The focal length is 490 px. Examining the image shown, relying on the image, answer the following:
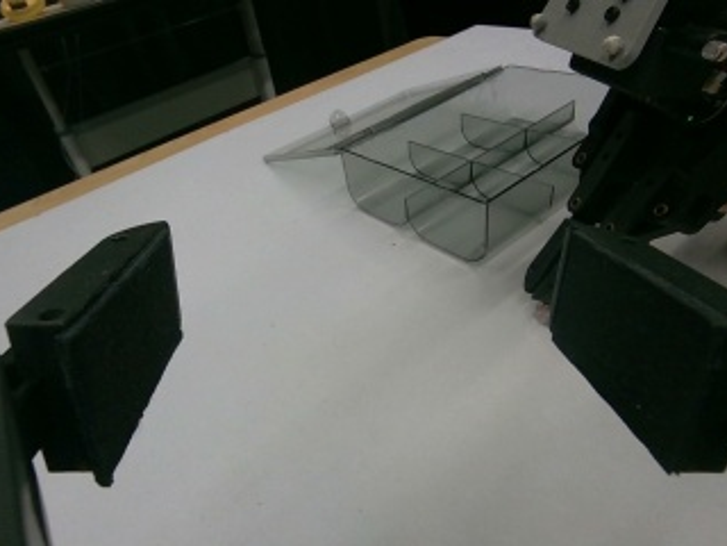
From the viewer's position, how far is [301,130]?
1.632ft

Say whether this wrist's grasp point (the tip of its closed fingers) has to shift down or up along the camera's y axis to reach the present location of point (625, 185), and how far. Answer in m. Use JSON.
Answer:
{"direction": "up", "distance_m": 0.046}

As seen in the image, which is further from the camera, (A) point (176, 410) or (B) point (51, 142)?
(B) point (51, 142)

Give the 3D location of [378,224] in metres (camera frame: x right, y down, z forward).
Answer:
(0.009, -0.033, 0.339)

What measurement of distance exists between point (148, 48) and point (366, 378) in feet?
5.037

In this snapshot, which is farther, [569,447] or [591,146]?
[591,146]

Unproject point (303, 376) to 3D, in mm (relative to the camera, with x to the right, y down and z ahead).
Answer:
(-30, 50, 238)

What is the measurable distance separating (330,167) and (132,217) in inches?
6.77

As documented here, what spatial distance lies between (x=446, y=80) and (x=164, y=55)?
1.229 m

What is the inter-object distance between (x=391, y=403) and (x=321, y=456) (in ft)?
0.127

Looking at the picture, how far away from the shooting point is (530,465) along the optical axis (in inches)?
7.50

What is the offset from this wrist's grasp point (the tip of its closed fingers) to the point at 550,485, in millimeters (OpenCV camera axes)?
(66, 71, 70)

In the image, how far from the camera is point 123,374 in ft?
0.260

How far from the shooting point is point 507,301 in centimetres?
26.2

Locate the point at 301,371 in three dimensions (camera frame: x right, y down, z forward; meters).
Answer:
(-0.031, 0.049, 0.241)

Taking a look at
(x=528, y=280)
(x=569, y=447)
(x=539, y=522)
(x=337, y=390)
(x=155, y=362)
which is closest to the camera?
(x=155, y=362)

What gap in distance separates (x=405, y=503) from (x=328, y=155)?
31.6 centimetres

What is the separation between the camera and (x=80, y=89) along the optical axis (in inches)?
54.40

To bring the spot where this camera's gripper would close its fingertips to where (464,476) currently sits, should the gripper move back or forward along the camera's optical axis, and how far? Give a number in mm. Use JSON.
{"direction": "forward", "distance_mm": 76}

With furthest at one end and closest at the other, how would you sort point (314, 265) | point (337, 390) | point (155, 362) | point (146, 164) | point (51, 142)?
point (51, 142) → point (146, 164) → point (314, 265) → point (337, 390) → point (155, 362)

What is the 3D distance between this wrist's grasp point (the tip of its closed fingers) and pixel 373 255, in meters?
0.199

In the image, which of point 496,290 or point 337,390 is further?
point 496,290

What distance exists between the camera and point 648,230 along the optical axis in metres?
0.217

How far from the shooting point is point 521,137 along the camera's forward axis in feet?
1.202

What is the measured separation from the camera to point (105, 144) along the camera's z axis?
57.30 inches

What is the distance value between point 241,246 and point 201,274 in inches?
1.41

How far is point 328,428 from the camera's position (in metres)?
0.213
